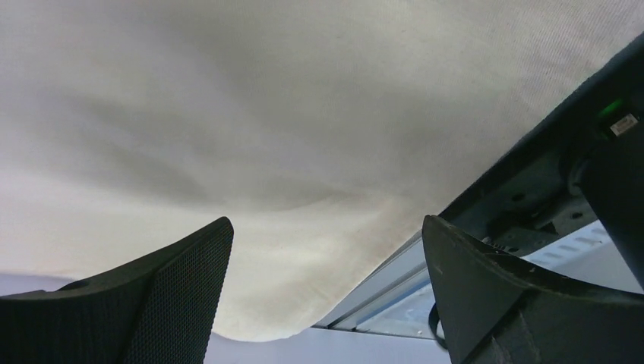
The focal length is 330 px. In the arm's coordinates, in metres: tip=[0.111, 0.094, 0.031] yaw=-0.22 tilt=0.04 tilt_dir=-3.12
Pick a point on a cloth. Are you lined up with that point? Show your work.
Cloth: at (307, 117)
Going straight down, the gripper lands at: (325, 181)
Error right in the picture ≈ -0.007 m
Error up in the picture ≈ 0.040 m
Picture right, in the arm's axes = (cos(yaw), sin(yaw)) = (cos(-0.22), sin(-0.22)) = (0.976, -0.218)
Picture up, in the arm's axes = (-sin(yaw), cos(yaw)) = (0.218, 0.976)
Move = error right × picture right + error up × picture up = -0.007 × (0.976, -0.218) + 0.040 × (0.218, 0.976) = (0.002, 0.041) m
Goal = tip + move = (0.111, 0.094) + (0.002, 0.041) = (0.113, 0.135) m
Length of the move = √(0.002² + 0.041²) = 0.041 m
Lined up (within 0.02 m)? 0.041 ≥ 0.02, so no
